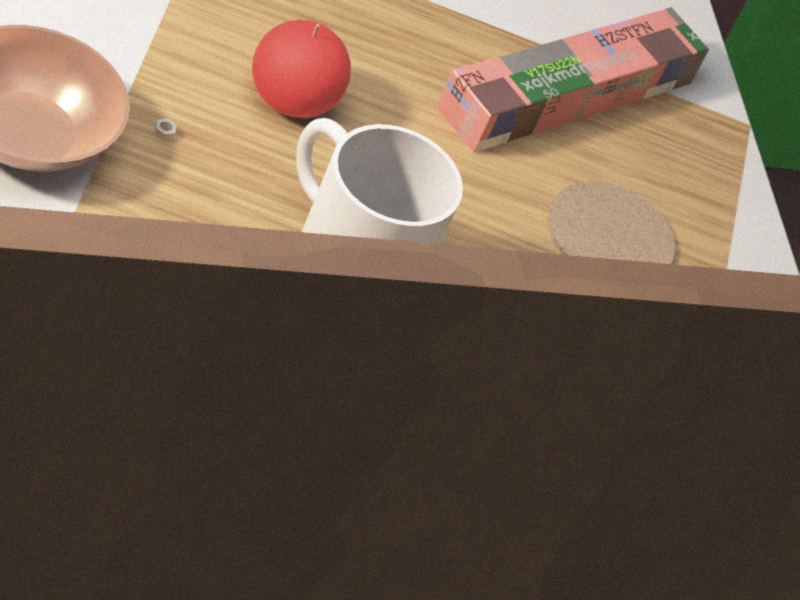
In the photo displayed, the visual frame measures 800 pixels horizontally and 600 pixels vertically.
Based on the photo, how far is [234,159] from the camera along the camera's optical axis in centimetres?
158.7

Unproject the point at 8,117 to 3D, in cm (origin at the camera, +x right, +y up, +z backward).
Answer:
(-24.9, 11.6, -154.6)

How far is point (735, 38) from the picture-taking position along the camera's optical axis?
9.943 feet

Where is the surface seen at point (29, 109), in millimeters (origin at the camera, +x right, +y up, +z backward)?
(-237, 122, -1556)

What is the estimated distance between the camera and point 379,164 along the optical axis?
1535mm

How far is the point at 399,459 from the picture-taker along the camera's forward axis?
39.68 inches

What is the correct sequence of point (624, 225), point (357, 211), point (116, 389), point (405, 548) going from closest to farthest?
point (116, 389)
point (405, 548)
point (357, 211)
point (624, 225)

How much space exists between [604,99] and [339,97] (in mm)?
210

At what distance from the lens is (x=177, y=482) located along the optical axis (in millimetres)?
997

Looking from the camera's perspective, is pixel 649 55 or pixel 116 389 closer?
pixel 116 389

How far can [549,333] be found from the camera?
956 mm

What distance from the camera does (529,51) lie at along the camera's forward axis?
168.6 cm

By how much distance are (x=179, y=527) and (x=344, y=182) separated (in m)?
0.547

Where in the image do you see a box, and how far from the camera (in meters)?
[570,78], 1.681 meters

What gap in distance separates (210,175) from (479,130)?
19.4 centimetres

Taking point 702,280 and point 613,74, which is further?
point 613,74

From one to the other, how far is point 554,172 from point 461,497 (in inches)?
26.03

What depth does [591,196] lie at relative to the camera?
5.446ft
